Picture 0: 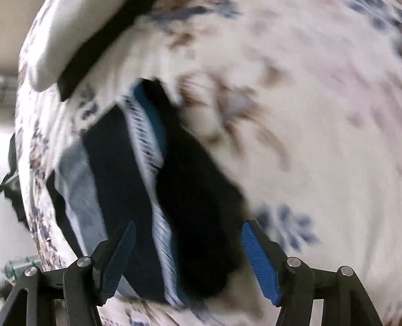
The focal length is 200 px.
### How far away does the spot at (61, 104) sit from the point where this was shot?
0.376 m

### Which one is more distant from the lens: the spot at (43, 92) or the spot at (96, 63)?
The spot at (43, 92)

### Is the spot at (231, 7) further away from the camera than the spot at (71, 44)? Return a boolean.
False

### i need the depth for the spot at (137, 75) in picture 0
0.277 m

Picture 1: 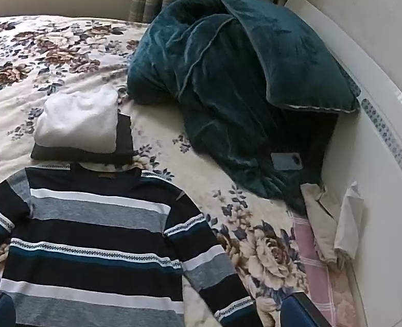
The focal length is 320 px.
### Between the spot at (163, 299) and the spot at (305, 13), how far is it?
1.597 m

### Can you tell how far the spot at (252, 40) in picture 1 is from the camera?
1.149 m

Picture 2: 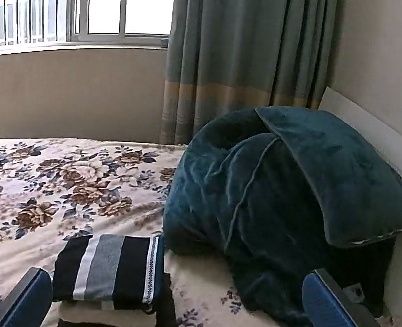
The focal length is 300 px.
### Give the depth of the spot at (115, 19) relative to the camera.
1.639 m

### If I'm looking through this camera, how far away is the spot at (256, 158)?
1.039 m

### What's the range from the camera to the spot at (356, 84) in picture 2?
1.367 m

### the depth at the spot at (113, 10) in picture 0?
0.235 m

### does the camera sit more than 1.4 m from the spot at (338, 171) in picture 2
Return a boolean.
False

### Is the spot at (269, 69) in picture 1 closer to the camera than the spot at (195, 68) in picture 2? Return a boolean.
True

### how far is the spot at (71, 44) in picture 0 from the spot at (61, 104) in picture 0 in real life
0.175 m

